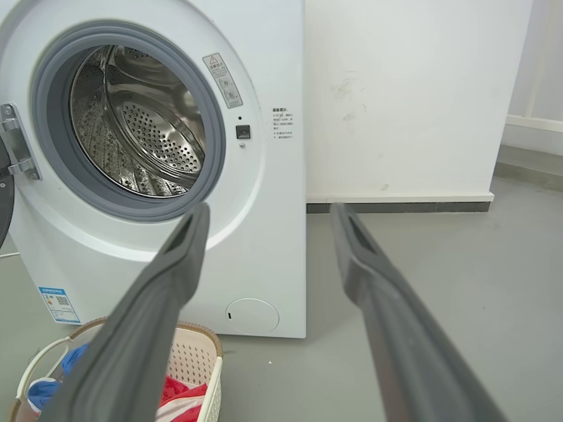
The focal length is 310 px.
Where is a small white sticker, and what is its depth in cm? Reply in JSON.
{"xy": [215, 65], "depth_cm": 45.6}
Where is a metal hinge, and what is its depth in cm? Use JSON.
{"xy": [7, 128], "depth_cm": 52.6}
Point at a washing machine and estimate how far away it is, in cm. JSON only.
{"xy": [96, 109], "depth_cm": 86.2}
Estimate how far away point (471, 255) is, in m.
0.91
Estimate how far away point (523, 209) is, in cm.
111.0
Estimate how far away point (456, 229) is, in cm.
104.0
